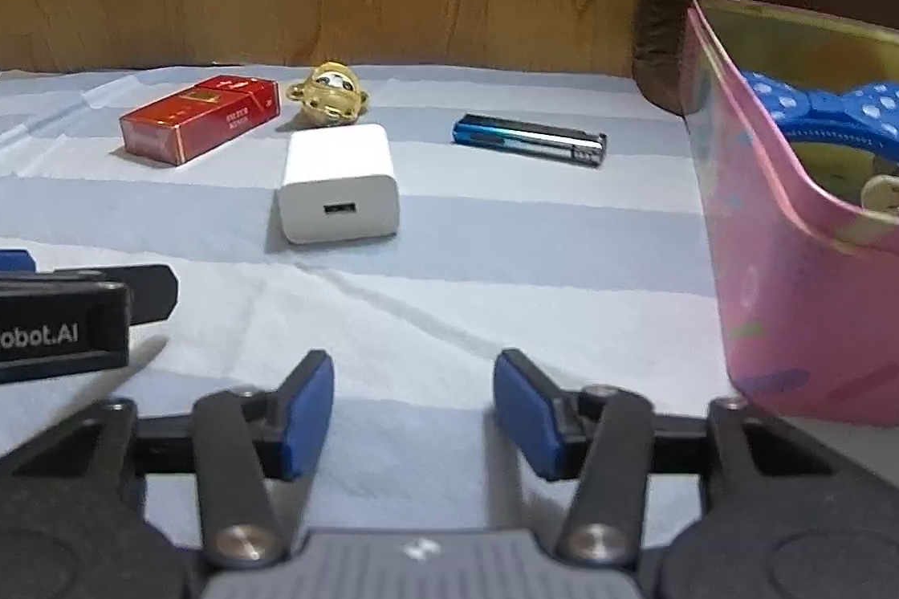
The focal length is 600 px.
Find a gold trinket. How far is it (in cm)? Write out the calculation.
Pixel: (328, 91)
Endpoints: (299, 113), (360, 81)
Apparent size = √((360 − 299)² + (113 − 81)²) = 69 px
Actual size ≈ 4.1 cm
Distance = focal length × actual size / apparent size = 600 × 4.1 / 69 = 35.7 cm
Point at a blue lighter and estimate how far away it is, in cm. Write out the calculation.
Pixel: (529, 139)
Endpoints: (453, 126), (606, 152)
Apparent size = √((606 − 453)² + (152 − 126)²) = 155 px
Actual size ≈ 8.1 cm
Distance = focal length × actual size / apparent size = 600 × 8.1 / 155 = 31.4 cm
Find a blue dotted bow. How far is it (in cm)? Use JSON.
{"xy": [856, 107], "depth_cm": 26.1}
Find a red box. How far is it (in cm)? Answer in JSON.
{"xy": [200, 119], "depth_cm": 31.7}
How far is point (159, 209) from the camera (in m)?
0.270
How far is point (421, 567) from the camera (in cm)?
5.4
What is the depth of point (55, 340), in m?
0.108
